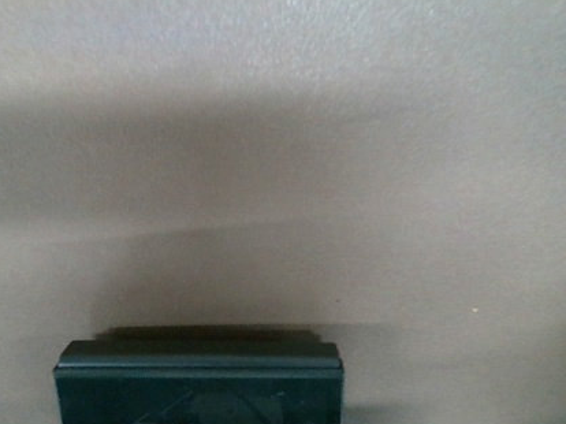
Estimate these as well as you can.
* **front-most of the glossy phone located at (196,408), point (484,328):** the glossy phone located at (196,408)
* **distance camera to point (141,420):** 12.5 cm
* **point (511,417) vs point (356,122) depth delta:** 2.3 cm
